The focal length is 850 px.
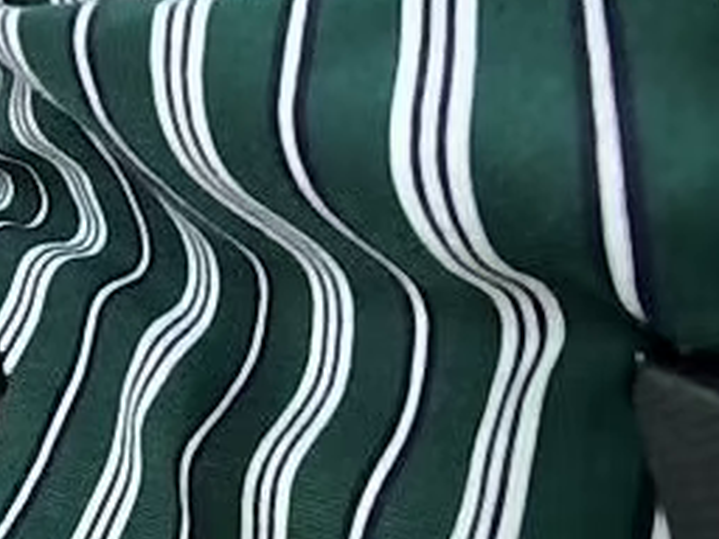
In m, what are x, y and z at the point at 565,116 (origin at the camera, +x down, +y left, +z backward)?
(-0.017, -0.023, -0.098)

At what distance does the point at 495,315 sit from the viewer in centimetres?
10.3

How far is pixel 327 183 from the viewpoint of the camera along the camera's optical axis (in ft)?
0.38

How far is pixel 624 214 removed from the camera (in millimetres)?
94

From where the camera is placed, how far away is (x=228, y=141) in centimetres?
12.6

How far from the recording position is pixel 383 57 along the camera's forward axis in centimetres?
11.1

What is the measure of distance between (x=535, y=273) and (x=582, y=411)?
16 mm

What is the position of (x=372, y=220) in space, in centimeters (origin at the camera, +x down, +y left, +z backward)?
(-0.6, -0.2, -11.2)

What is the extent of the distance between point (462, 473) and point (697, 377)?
0.121 ft

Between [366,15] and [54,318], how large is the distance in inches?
4.11

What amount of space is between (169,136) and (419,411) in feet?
0.20

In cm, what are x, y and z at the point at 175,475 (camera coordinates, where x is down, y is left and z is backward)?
(3.6, 3.2, -14.5)

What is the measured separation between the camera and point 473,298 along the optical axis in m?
0.10

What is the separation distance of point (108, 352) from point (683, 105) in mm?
117

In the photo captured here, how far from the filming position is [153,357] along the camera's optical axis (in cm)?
15.8

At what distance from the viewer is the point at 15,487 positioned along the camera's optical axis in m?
0.17

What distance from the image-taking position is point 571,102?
0.324 ft
